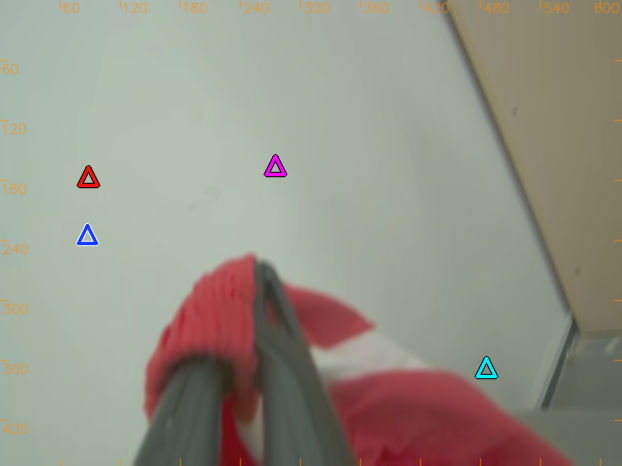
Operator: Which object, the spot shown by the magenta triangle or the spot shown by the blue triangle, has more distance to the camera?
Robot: the spot shown by the magenta triangle
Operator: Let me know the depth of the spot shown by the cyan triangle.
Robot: 0.94 m
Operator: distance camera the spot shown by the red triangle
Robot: 0.41 m
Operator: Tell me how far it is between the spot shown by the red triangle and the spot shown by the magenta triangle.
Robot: 0.26 m
